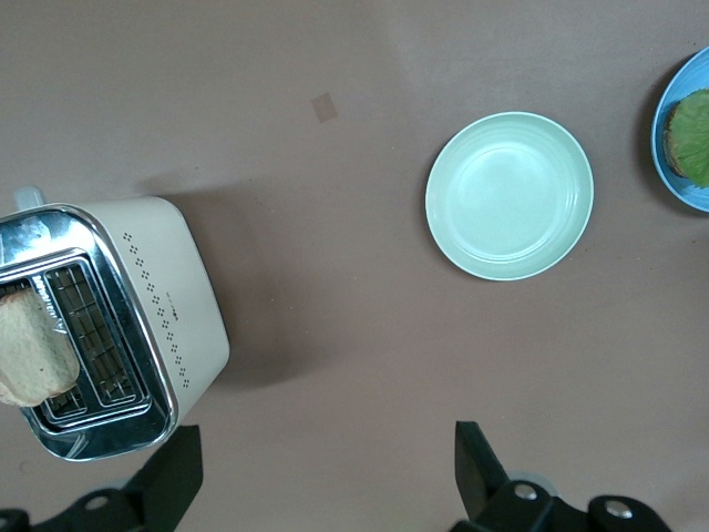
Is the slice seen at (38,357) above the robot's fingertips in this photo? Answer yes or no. yes
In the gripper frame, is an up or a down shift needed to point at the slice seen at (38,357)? down
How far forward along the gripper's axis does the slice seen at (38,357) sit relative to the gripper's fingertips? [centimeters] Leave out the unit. 22.5
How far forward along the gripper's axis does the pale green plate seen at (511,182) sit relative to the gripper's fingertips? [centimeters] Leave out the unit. 37.1
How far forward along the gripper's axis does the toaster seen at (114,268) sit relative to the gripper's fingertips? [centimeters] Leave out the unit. 22.2
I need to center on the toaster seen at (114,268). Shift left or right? left
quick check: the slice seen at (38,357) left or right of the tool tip left
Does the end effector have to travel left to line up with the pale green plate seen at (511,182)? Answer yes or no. no
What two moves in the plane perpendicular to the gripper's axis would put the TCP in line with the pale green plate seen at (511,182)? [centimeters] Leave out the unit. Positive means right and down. (19.6, -13.8)
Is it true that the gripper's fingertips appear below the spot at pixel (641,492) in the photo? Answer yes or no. no
